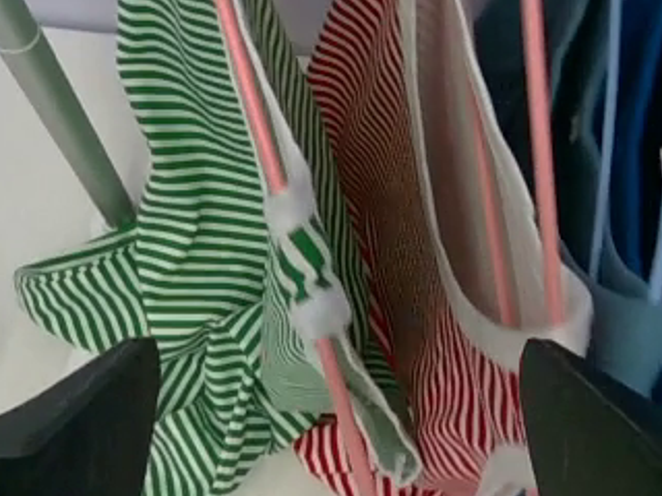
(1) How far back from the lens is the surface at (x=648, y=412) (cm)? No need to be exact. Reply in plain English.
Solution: From the viewpoint of this photo, the surface at (x=648, y=412) is 10 cm away.
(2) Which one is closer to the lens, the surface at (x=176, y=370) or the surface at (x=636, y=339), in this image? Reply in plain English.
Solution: Between the surface at (x=636, y=339) and the surface at (x=176, y=370), the nearer to the camera turns out to be the surface at (x=636, y=339).
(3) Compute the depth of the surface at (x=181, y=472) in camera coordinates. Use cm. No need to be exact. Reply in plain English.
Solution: The distance between the lens and the surface at (x=181, y=472) is 54 cm.
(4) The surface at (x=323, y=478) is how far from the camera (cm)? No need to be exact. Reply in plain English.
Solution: From the look of it, the surface at (x=323, y=478) is 55 cm from the camera.
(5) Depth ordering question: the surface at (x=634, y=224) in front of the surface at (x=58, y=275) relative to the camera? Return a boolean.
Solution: True
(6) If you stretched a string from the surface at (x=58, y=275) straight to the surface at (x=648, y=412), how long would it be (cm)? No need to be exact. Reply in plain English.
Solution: The Euclidean distance from the surface at (x=58, y=275) to the surface at (x=648, y=412) measures 50 cm.
